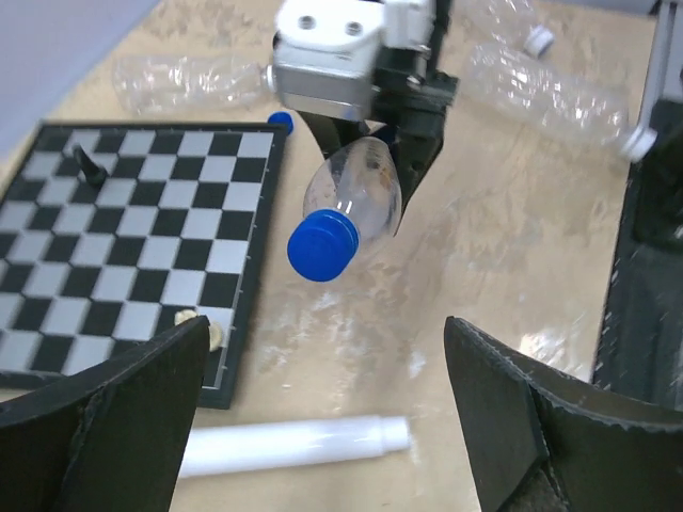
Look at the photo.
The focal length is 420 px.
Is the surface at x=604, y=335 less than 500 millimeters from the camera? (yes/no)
yes
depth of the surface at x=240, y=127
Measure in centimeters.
48.3 centimeters
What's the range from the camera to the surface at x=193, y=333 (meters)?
0.133 meters
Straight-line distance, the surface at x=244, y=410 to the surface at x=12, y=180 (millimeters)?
385 millimeters
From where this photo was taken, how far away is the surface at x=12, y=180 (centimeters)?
47.1 centimeters
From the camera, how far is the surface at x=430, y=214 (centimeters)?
43.4 centimeters
